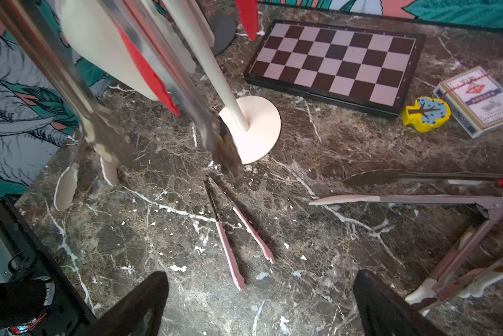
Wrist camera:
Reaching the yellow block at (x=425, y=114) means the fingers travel 0.25 m to the right, 0.03 m up and 0.23 m forward.
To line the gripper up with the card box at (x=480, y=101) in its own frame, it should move 0.31 m to the right and 0.05 m up.
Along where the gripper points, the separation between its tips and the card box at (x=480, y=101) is 0.22 m.
